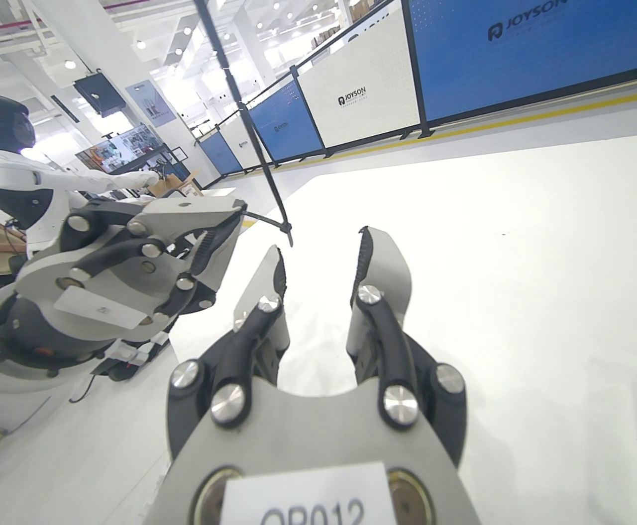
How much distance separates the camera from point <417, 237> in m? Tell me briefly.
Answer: Somewhere near 0.32 m.
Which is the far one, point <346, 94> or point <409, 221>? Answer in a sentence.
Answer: Point <346, 94> is farther.
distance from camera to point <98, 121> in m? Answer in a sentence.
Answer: I'd say 4.10 m.
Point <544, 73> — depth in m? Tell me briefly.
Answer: 1.53 m from the camera.
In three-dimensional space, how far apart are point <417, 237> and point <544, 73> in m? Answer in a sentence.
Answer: I'd say 2.19 m.
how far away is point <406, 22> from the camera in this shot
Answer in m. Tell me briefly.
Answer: About 1.76 m from the camera.
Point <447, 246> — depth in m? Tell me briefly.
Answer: Maybe 0.29 m.
